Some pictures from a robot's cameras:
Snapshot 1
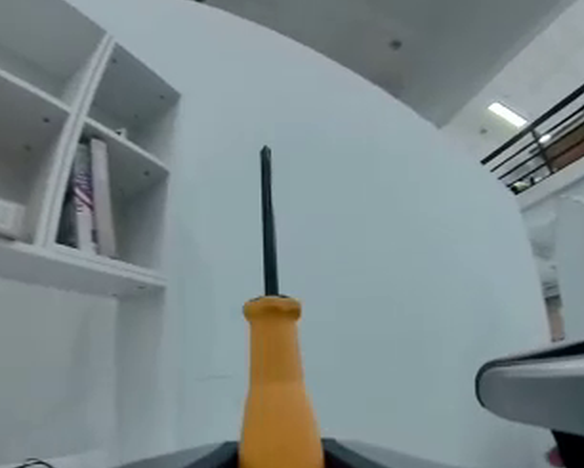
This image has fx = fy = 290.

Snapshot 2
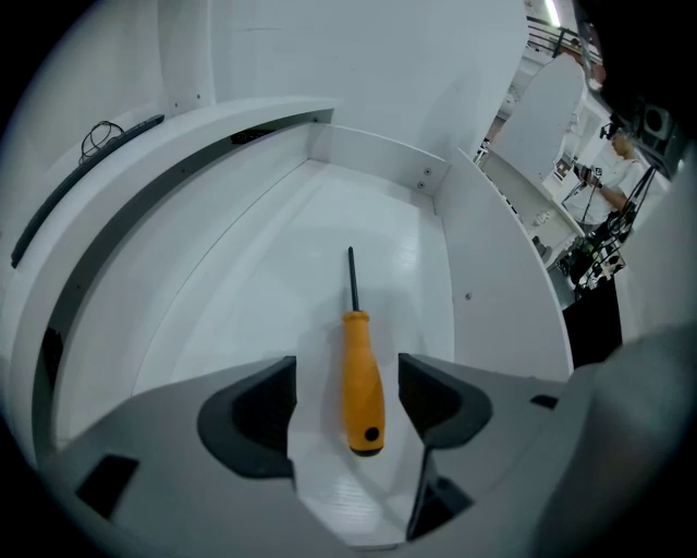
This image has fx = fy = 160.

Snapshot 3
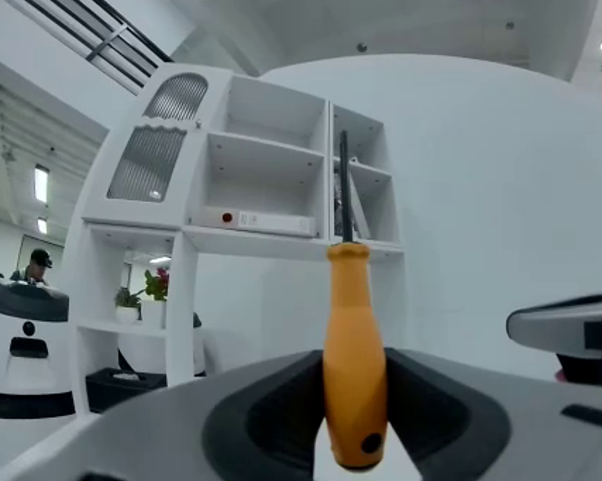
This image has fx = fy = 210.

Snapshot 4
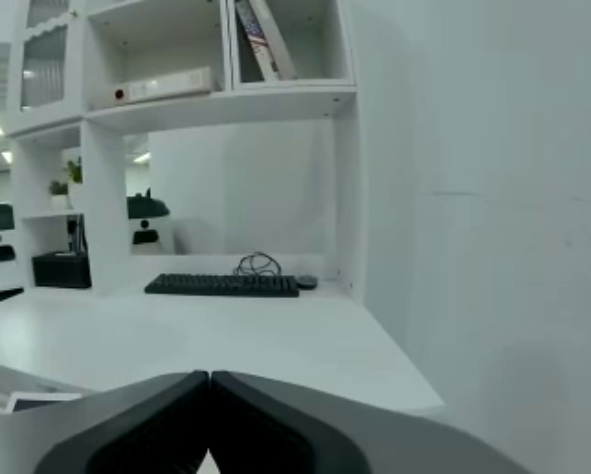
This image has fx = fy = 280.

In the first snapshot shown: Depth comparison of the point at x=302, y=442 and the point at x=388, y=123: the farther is the point at x=388, y=123.
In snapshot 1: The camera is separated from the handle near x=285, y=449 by 0.08 m.
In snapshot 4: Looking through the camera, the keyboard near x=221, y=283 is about 0.74 m away.
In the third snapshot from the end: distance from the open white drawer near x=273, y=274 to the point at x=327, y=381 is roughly 0.10 m
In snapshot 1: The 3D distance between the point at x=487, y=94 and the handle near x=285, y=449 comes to 6.62 m.
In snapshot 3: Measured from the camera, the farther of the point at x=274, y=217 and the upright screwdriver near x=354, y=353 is the point at x=274, y=217.
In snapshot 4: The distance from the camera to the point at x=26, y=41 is 0.46 m.
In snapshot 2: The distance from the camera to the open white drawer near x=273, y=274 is 0.14 m.
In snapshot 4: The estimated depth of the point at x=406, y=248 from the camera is 0.88 m.
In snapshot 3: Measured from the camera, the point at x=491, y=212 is 0.71 m away.
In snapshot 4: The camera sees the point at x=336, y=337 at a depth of 0.52 m.
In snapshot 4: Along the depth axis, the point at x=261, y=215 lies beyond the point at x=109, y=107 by 0.64 m.
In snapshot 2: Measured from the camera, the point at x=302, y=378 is 0.10 m away.
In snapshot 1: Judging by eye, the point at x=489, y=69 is 4.11 m from the camera.
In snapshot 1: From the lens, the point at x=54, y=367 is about 0.64 m away.
